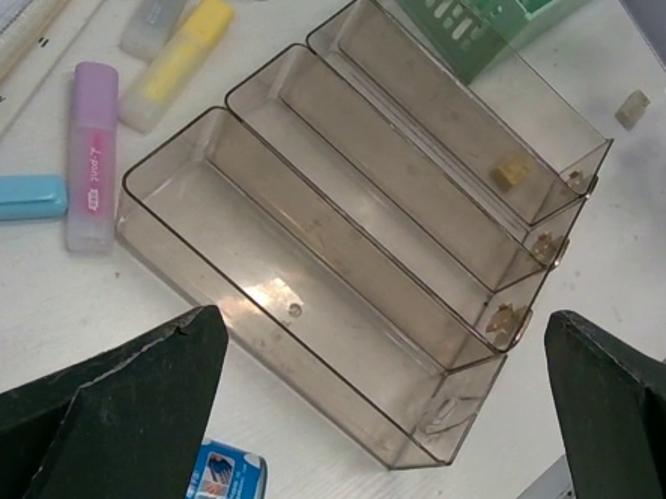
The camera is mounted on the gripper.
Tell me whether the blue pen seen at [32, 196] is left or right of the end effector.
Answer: Left.
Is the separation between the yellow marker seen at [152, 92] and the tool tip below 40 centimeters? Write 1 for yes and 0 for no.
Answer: 1
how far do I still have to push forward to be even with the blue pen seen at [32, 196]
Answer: About 13.8 centimeters.
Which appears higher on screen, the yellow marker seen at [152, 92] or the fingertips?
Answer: The yellow marker seen at [152, 92].
